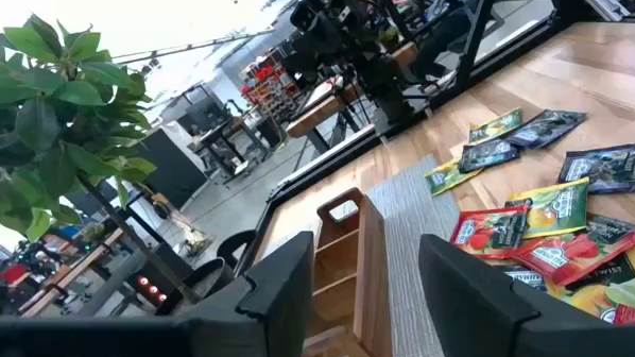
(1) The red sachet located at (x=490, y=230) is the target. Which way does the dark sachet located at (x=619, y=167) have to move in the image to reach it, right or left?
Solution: left
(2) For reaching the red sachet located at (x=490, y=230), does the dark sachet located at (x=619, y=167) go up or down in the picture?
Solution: down
